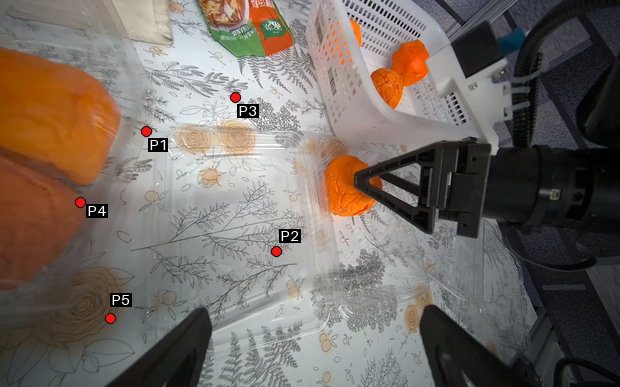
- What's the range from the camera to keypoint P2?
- Roughly 22.0 centimeters from the viewpoint.
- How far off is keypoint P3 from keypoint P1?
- roughly 9.9 centimeters
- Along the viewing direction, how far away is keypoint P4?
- Maybe 13.2 centimeters.
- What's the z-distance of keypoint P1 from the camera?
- That's 19.2 centimeters.
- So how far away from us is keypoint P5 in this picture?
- Its depth is about 14.4 centimeters.
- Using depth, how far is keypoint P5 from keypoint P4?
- 7.4 centimeters
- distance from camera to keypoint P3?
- It's roughly 25.4 centimeters from the lens.
